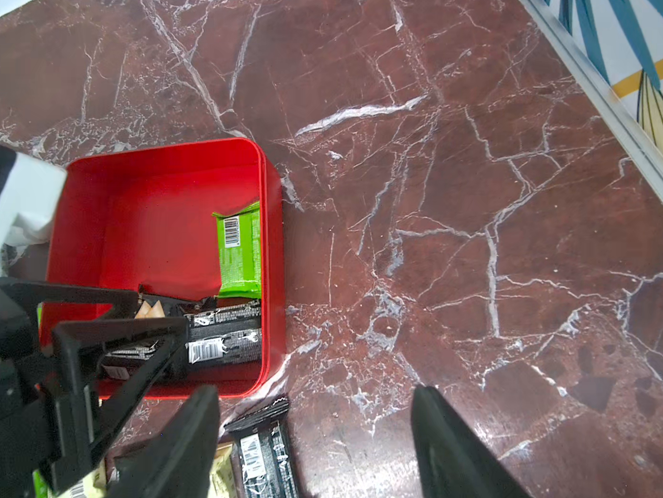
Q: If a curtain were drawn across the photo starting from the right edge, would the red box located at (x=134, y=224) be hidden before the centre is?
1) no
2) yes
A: 1
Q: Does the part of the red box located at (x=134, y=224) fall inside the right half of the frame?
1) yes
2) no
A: 2
